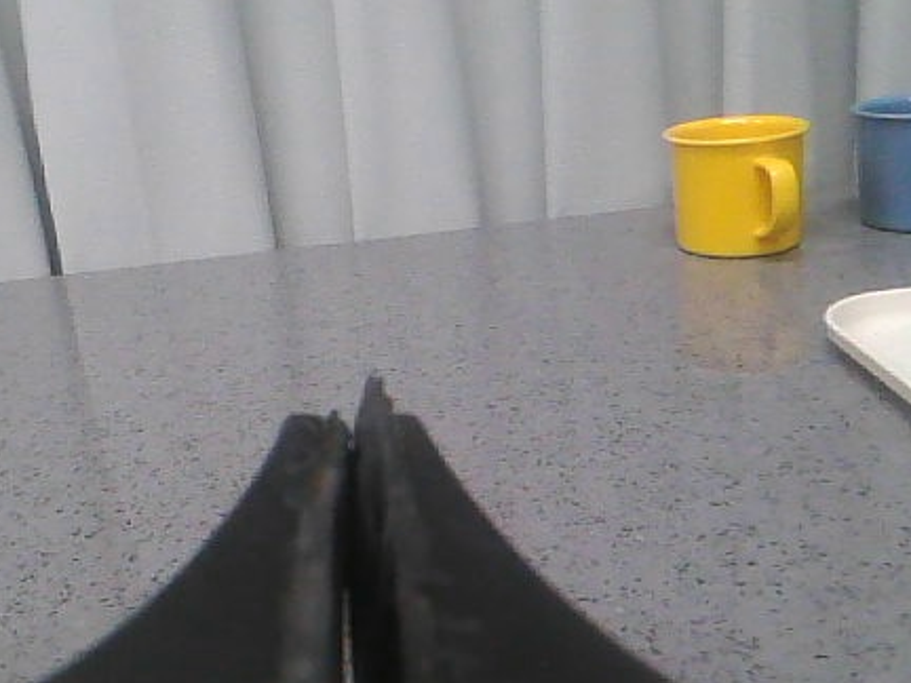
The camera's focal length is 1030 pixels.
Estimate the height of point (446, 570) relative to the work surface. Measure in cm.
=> 13.0 cm
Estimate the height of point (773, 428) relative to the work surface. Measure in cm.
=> 0.0 cm
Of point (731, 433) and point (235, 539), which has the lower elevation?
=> point (731, 433)
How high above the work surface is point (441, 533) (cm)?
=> 12.9 cm
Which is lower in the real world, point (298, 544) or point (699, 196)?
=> point (699, 196)
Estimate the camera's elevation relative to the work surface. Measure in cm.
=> 17.4 cm
